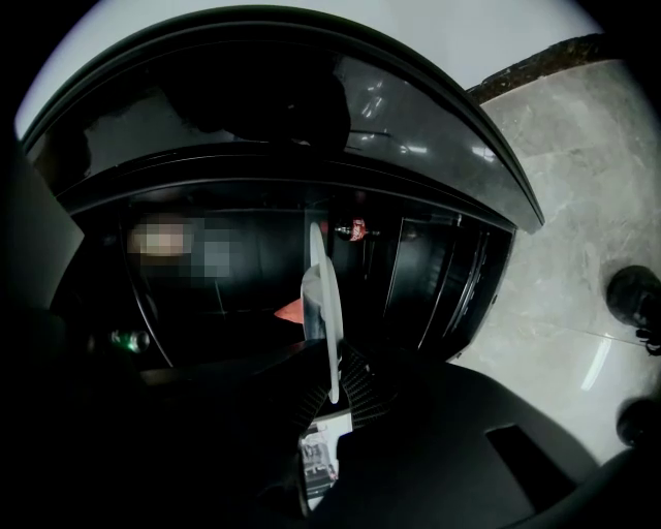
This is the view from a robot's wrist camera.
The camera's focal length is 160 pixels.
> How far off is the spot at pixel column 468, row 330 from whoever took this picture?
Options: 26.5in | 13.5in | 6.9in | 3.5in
13.5in
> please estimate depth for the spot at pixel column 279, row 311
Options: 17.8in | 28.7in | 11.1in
11.1in
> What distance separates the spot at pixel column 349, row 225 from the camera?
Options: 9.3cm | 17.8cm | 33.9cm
33.9cm
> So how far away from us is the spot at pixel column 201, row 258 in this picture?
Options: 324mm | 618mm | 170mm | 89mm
324mm
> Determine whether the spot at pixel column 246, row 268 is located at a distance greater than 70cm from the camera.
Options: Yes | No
No
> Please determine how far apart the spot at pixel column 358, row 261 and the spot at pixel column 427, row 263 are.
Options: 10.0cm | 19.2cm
19.2cm
